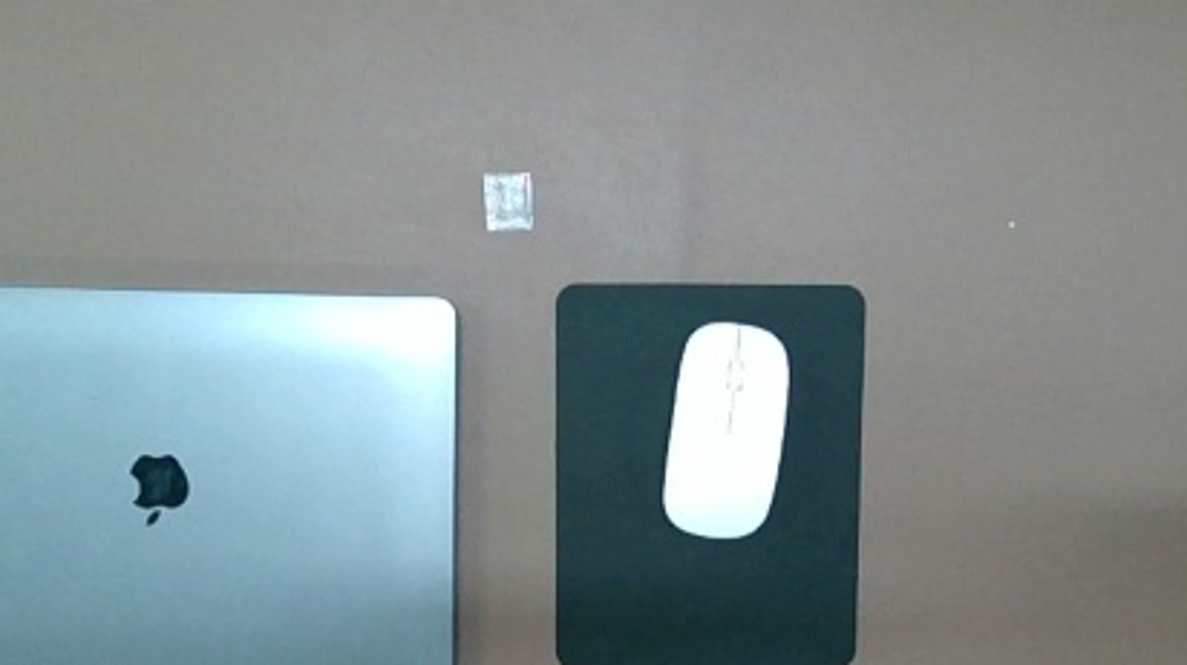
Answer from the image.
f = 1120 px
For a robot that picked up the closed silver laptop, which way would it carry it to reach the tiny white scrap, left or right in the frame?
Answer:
Right
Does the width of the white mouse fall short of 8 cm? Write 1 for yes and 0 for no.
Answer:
1
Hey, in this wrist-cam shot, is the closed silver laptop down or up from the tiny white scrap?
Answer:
Down
